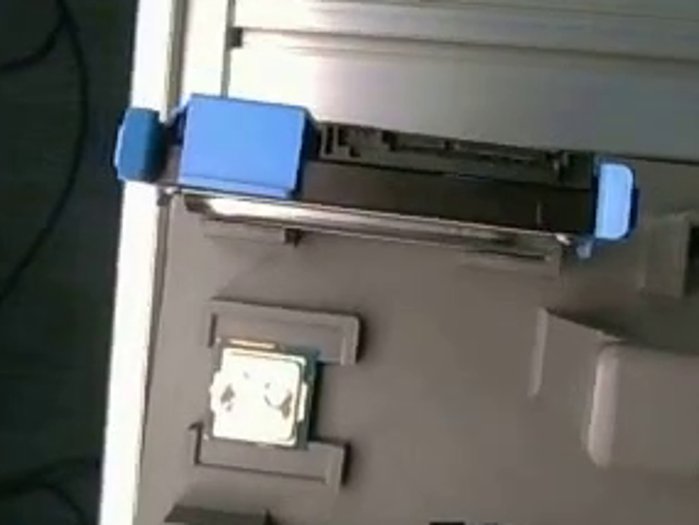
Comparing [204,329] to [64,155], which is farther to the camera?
[64,155]

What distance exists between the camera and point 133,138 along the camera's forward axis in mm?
210

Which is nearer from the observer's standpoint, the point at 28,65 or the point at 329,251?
the point at 329,251

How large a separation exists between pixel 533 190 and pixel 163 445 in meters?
0.21

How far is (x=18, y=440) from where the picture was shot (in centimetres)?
123.1

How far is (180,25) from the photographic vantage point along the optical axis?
1.242 ft

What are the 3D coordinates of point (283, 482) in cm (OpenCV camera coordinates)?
(-2.4, 8.0, 36.2)

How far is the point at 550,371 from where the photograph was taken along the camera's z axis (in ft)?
1.20

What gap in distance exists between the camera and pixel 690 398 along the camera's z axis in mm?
226

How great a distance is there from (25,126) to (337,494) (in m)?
0.97

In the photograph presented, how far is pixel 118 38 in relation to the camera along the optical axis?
3.951 feet

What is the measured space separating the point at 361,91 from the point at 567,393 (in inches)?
5.48

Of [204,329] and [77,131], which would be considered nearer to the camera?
[204,329]

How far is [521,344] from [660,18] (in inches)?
5.44

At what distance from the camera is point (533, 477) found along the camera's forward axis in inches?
14.47

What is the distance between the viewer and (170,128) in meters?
0.23

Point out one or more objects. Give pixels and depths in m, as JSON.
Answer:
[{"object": "disk", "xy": [396, 185], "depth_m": 0.219}, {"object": "square processor chip", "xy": [258, 396], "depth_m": 0.358}, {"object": "grey holder plate", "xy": [450, 361], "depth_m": 0.367}]

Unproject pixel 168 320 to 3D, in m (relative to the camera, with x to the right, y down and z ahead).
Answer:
(-0.068, 0.021, 0.371)
